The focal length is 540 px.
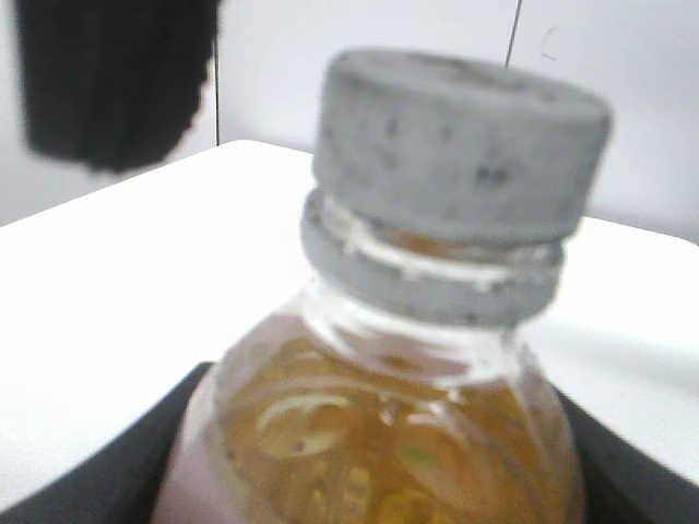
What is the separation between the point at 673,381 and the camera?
0.30m

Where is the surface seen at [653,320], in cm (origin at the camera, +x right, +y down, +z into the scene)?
(20.2, 5.1, 36.0)

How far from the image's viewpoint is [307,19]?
0.57 meters

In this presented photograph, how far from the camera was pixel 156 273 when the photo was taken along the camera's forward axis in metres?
0.35

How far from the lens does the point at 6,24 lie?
44.0cm

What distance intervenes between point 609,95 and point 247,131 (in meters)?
0.40

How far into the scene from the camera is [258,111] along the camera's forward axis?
2.087ft

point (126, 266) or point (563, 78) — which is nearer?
point (126, 266)

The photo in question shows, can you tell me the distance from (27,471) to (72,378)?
0.179 ft

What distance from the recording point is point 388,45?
54.8cm

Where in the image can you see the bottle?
[381, 414]

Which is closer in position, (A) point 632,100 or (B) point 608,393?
(B) point 608,393

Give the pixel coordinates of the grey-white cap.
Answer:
(460, 121)

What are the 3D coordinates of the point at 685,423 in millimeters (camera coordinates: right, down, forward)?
(172, 91, 277)

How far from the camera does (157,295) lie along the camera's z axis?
332mm

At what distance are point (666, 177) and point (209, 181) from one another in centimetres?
42.0

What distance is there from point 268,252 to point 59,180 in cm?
26.2

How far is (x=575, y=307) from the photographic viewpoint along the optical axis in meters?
0.37

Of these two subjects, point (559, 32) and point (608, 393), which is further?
point (559, 32)
